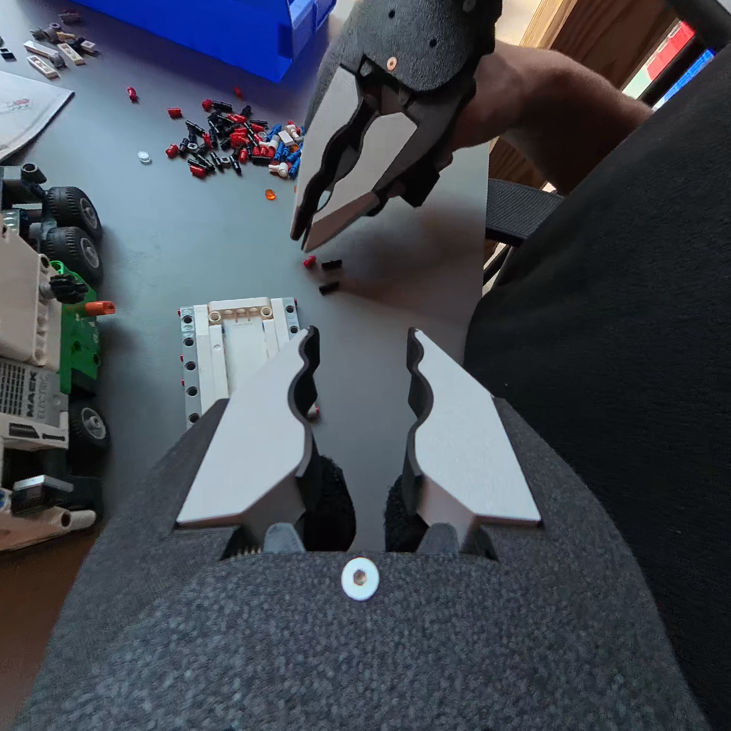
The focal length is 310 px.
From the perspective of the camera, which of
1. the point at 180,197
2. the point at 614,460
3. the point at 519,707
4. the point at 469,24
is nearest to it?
the point at 519,707

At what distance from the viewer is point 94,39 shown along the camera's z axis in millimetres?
280

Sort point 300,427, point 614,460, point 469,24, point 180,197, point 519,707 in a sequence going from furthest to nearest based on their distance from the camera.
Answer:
point 180,197 → point 469,24 → point 614,460 → point 300,427 → point 519,707

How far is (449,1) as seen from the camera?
15.5cm

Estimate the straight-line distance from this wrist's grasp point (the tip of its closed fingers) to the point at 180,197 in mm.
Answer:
201

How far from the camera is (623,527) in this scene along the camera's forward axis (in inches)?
4.70

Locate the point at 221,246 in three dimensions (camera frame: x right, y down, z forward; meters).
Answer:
(-0.106, -0.088, 0.227)

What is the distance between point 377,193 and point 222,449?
0.18 meters

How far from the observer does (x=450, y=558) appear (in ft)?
0.17

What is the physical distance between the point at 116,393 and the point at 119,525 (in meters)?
0.15

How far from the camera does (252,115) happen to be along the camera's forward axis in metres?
0.29

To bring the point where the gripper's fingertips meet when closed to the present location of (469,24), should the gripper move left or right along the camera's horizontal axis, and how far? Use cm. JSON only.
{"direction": "right", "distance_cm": 5.2}

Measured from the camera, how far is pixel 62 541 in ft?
0.48

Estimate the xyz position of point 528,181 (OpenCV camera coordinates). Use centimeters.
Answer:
(36.5, -41.3, 68.8)

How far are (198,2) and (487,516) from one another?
43.9 centimetres

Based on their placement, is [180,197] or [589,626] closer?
[589,626]

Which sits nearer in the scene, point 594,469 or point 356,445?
point 594,469

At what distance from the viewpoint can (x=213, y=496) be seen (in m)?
0.07

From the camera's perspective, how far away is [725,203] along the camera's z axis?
11.7 centimetres

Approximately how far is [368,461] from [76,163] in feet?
0.99

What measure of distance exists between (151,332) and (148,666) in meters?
0.20

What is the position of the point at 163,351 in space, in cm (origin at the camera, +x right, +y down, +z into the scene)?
(-12.5, -0.9, 19.0)

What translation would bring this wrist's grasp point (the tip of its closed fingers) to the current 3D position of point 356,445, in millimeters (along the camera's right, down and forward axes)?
(-5, 65, 41)

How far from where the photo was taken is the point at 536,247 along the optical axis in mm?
216

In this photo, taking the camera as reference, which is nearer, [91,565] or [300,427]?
[91,565]

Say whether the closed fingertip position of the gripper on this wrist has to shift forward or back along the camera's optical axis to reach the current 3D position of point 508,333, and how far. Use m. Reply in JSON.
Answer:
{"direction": "forward", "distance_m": 0.051}

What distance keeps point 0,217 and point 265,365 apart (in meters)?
0.12
